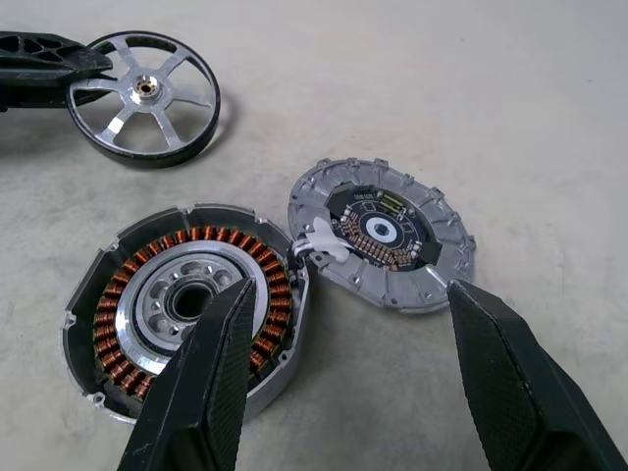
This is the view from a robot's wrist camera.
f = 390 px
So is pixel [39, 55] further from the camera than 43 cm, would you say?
No.
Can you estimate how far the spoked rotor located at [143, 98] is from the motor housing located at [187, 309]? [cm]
About 13.0 cm.
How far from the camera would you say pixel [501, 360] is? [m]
About 0.075 m.
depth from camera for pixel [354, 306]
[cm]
About 17.2 cm.
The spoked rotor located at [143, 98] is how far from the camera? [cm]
About 21.4 cm.
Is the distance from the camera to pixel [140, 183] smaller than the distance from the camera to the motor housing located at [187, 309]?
No.
